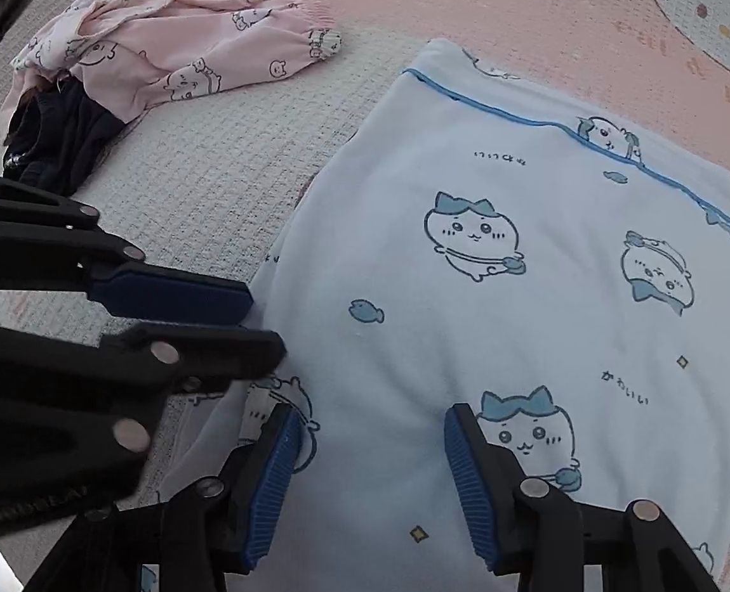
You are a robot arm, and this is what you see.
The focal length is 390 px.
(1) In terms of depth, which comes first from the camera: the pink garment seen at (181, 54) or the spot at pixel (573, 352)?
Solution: The spot at pixel (573, 352)
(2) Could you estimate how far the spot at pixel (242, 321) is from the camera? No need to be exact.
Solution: Approximately 14cm
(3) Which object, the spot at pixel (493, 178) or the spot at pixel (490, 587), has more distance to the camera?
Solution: The spot at pixel (493, 178)
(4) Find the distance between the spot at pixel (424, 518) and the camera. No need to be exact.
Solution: Approximately 11cm
